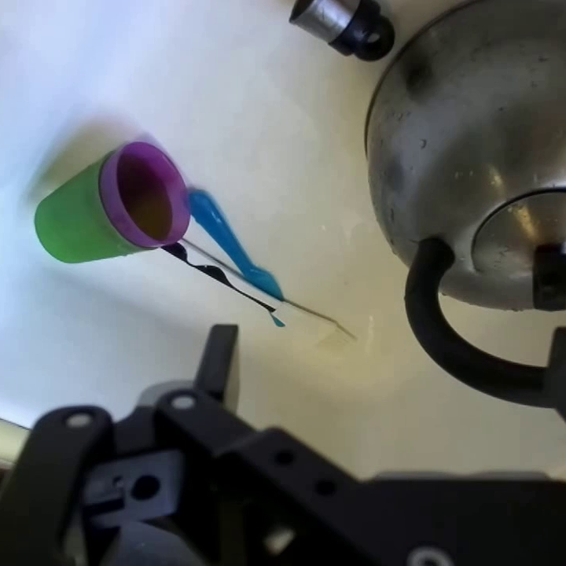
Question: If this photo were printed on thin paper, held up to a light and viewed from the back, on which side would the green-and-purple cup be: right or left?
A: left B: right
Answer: B

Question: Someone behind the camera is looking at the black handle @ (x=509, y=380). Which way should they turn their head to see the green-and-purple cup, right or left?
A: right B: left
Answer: B

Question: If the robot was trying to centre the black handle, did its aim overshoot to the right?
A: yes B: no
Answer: B

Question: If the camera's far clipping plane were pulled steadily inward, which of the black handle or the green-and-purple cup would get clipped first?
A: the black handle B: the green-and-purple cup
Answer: B

